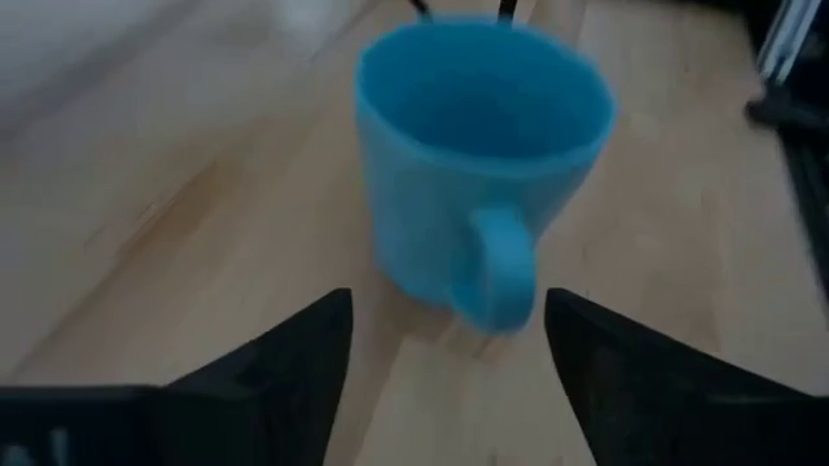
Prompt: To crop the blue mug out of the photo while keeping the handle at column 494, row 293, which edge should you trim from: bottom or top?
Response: top

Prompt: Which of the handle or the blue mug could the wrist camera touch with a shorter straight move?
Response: the handle

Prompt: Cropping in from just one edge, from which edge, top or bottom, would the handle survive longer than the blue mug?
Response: top

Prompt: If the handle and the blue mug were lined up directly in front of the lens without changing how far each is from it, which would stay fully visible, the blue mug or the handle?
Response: the handle

